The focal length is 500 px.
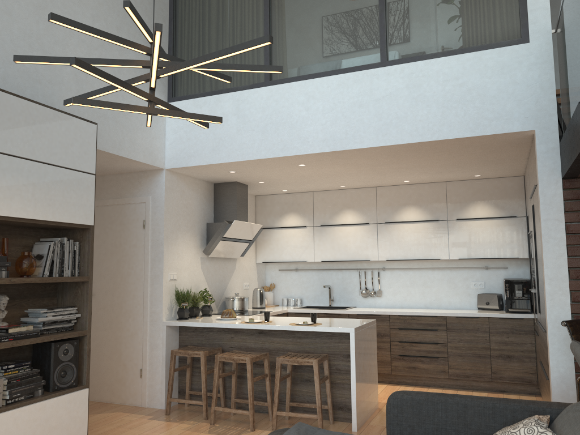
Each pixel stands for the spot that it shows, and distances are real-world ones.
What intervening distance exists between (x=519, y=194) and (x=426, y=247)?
1.20 meters

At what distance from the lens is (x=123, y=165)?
197 inches

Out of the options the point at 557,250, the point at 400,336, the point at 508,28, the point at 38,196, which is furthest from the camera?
the point at 400,336

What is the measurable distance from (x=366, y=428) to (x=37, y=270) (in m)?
2.90

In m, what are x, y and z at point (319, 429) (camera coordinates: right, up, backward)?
(0.16, -1.20, -2.84)

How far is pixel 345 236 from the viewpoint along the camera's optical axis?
6.54 meters

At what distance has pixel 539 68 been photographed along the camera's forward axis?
3895 millimetres

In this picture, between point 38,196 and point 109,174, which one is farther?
point 109,174

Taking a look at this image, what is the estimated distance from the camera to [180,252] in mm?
5369

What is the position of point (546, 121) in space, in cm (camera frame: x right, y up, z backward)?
(196, 73, -384)

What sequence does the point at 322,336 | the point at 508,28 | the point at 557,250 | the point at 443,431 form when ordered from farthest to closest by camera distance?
the point at 322,336, the point at 508,28, the point at 557,250, the point at 443,431

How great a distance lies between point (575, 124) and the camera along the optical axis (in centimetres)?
298

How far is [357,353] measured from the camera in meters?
4.31

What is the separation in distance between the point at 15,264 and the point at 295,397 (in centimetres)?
266

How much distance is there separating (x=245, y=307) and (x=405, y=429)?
345 cm

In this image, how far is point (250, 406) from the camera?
426cm

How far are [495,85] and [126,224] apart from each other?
12.4ft

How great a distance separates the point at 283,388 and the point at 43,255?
8.01ft

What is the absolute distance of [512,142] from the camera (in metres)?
4.25

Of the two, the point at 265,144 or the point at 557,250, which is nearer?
the point at 557,250

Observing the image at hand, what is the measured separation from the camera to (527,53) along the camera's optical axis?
3.94m

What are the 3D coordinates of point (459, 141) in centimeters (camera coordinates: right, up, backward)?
(142, 64, -419)

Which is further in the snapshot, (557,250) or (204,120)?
(557,250)
